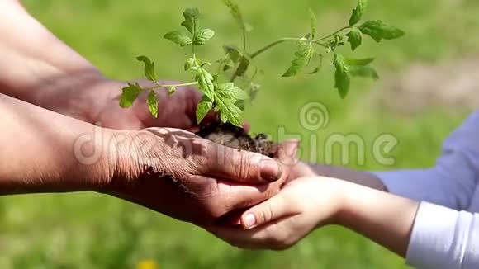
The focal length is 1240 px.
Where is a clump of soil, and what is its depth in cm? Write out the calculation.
Position in the image: (236, 138)
Endpoints: (201, 128), (273, 149)
Apparent span = √((273 − 201)² + (149 − 128)²) = 75 px
Real span ≈ 7.0 cm
Distance from the camera = focal length × real span ÷ apparent span = 1240 × 7.0 ÷ 75 = 115.7 cm
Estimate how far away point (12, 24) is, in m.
1.241
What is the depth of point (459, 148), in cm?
130.4
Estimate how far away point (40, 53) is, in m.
1.249
